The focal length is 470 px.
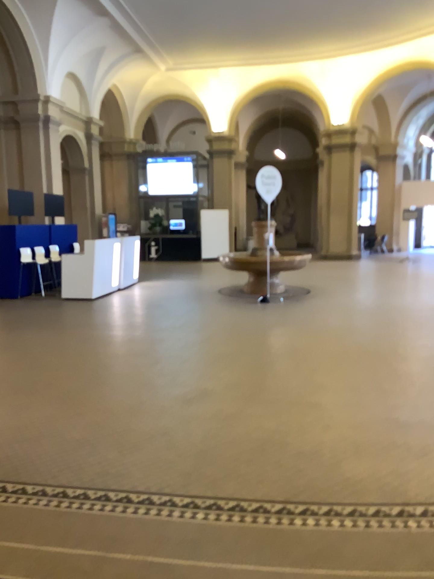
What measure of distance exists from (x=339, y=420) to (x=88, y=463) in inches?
73.1

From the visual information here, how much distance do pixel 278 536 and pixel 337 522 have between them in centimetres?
33

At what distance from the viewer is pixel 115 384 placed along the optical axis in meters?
4.39

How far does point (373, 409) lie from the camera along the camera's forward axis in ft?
12.5

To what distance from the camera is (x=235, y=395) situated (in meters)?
4.12

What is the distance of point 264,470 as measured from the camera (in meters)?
2.89

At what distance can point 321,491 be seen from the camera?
8.77 feet

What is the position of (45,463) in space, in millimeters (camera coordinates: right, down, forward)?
(-1074, 1134, 2973)

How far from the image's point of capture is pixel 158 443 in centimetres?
324

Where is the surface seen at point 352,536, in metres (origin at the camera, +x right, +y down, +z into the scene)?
(0.66, 1.22, 2.28)

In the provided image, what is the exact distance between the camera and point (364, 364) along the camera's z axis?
491 centimetres

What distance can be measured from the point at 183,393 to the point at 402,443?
1834 millimetres

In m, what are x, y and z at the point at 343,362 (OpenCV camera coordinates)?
(1.34, 0.83, 4.99)

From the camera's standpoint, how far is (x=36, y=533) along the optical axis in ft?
7.55

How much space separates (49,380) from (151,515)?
2.43m

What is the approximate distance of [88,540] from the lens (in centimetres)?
226
